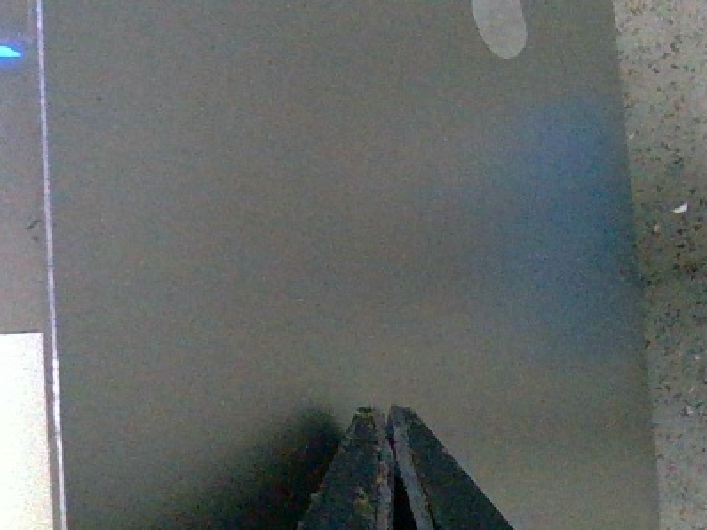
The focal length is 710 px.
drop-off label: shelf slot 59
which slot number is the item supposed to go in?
it should go in slot 59.
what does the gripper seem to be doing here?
it seems to be hovering over or reaching toward a flat grey panel, though the exact task isn't clear.
Taking 8 cm as the threshold, is the point @ (324, 157) beyond it from the camera?
yes
Give me the range from the camera to the spot at (290, 331). Roughly is fine. Answer in a sentence.
The photo places the spot at (290, 331) at a depth of 10 cm.
The spot at (700, 425) is how far from the point @ (324, 157)? Roughly is fine. Answer in a sentence.
The straight-line distance between the point @ (324, 157) and the spot at (700, 425) is 20 cm.
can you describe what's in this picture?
a dark pointed gripper with two worn-looking jaws comes up from the bottom edge over a flat, greyish-brown panel. the panel has a soft bluish patch on the right and a pale rounded spot near the top, with a speckled surface along the right side. on the left there's a light line running down, a bright white patch and a small blue glow.
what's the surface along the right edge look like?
speckled grey, like stone or terrazzo
From where this photo was taken, how far away is the spot at (254, 520)? Roughly is fine. Answer in a sentence.
The camera sees the spot at (254, 520) at a depth of 9 cm.
